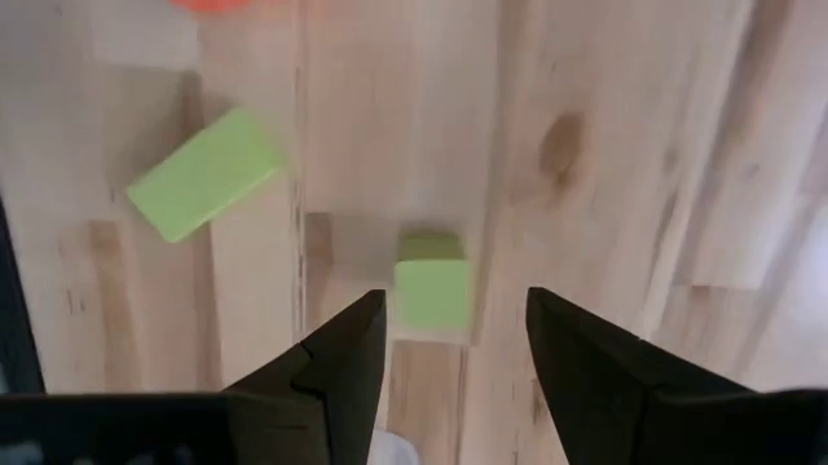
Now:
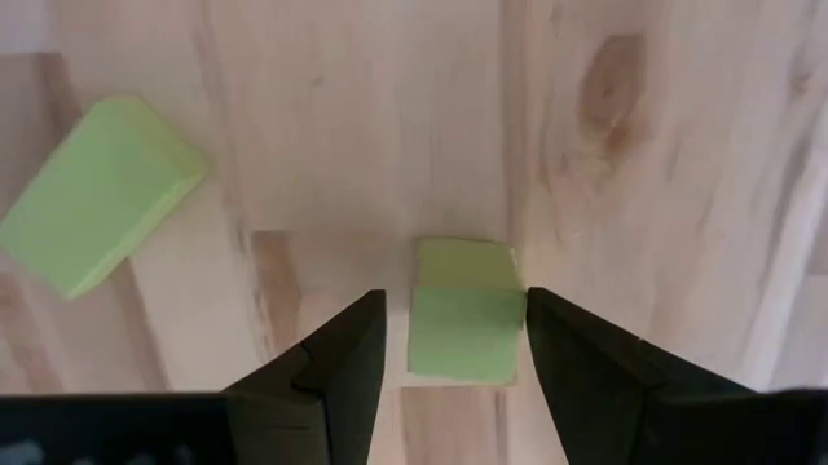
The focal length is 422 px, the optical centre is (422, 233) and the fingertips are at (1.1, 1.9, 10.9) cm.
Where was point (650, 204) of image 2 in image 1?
[578, 225]
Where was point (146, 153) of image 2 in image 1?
[254, 149]
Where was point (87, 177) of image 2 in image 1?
[209, 160]
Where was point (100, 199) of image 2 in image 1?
[214, 175]
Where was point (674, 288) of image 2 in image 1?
[590, 283]
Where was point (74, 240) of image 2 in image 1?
[187, 202]
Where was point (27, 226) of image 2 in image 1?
[156, 189]
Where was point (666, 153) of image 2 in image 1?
[591, 193]
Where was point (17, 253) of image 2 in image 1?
[142, 207]
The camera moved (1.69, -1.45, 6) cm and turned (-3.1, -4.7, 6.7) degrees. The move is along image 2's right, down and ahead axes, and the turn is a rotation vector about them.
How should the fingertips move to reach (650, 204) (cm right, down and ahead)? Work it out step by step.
Match in image 1: (578, 225)
Lens distortion: small
With the camera's turn undone = (578, 225) rotated by (3.1, 4.7, -6.7) degrees = (616, 181)
Disparity in x = 616 − 650 = -34 px
Pixels from centre = 616 − 422 = 194 px
Depth = (focal length × move right − pixels from centre × move ahead) / disparity = (422 × 1.69 − 194 × 6) / (-34) = (713.18 − 1164) / (-34) = -450.82 / (-34) = 13.3 cm
Right of the camera = (x − centre x) × depth / focal length = (650 − 422) × 13.3 / 422 = 7.2 cm
Down from the camera = (y − centre y) × depth / focal length = (204 − 233) × 13.3 / 422 = -0.9 cm
From the fingertips = (right, down, depth) − fingertips = (7.2, -0.9, 13.3) − (1.1, 1.9, 10.9) = (6.1, -2.8, 2.4) cm
Between the fingers? no
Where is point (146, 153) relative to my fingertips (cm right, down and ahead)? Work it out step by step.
Match in image 1: (254, 149)
Lens distortion: small
With the camera's turn undone = (254, 149) rotated by (3.1, 4.7, -6.7) degrees = (282, 146)
Disparity in x = 282 − 146 = 136 px
Pixels from centre = 282 − 422 = -140 px
Depth = (focal length × move right − pixels from centre × move ahead) / disparity = (422 × 1.69 − (-140) × 6) / 136 = (713.18 − (-840)) / 136 = 1553.18 / 136 = 11.4 cm
Right of the camera = (x − centre x) × depth / focal length = (146 − 422) × 11.4 / 422 = -7.5 cm
Down from the camera = (y − centre y) × depth / focal length = (153 − 233) × 11.4 / 422 = -2.2 cm
From the fingertips = (right, down, depth) − fingertips = (-7.5, -2.2, 11.4) − (1.1, 1.9, 10.9) = (-8.6, -4.1, 0.5) cm
Between the fingers? no
